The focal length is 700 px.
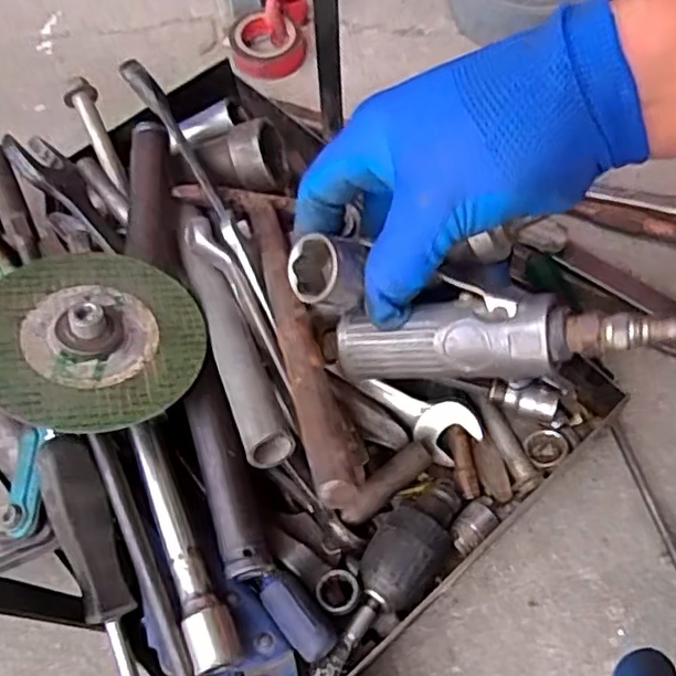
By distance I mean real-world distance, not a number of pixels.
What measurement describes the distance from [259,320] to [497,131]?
5.76 inches

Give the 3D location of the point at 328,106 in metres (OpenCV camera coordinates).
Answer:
(-0.003, -0.137, 0.447)

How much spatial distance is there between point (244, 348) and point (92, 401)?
71mm

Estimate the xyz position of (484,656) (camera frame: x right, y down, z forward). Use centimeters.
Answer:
(7.8, 16.9, 34.4)

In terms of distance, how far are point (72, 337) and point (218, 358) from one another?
6.3 centimetres

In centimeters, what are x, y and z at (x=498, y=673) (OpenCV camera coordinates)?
(8.4, 17.6, 33.9)

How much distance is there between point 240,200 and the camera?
0.423 meters

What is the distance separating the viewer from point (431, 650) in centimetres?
34.8

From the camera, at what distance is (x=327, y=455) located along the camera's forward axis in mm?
247

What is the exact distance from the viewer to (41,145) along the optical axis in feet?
1.345

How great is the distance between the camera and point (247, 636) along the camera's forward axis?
11.83 inches

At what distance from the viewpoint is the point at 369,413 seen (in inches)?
15.18

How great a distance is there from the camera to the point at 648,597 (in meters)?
0.353

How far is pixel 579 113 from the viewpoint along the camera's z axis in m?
0.249

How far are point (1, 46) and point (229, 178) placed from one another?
285 millimetres

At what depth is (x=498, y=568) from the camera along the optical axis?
36.8cm
